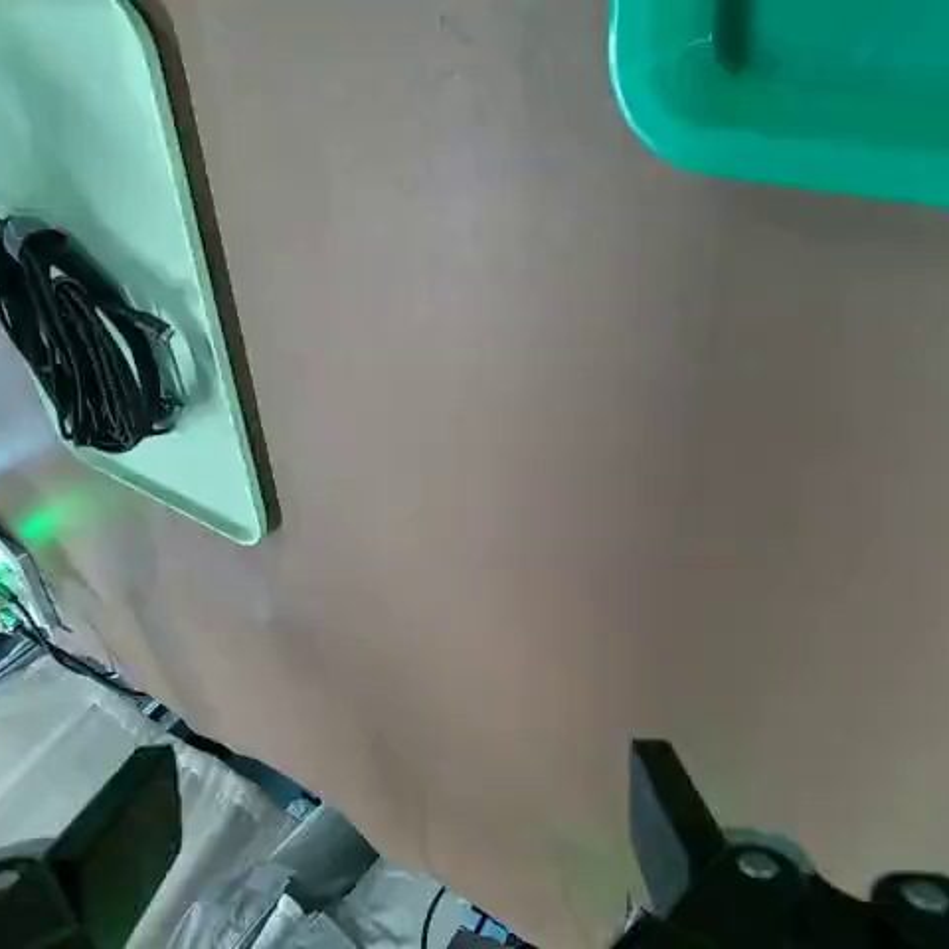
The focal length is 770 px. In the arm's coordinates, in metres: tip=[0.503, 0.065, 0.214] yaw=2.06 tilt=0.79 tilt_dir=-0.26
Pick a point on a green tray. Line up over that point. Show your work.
Green tray: at (946, 103)
Spot straight below the gripper: (741, 334)
Error right in the image: about 0.041 m
Error up in the image: about 0.088 m
Image right, in the arm's axes = (cos(yaw), sin(yaw)) = (cos(2.06), sin(2.06)) = (-0.470, 0.883)
Image up, in the arm's axes = (-sin(yaw), cos(yaw)) = (-0.883, -0.470)
Move = error right * image right + error up * image up = 0.041 * (-0.470, 0.883) + 0.088 * (-0.883, -0.470) = (-0.097, -0.005) m
Target = tip + move = (0.503, 0.065) + (-0.097, -0.005) = (0.406, 0.060) m
Length of the move = sqrt((-0.097)^2 + (-0.005)^2) = 0.097 m
Lined up before the move (within 0.02 m)? 0.097 >= 0.02, so no
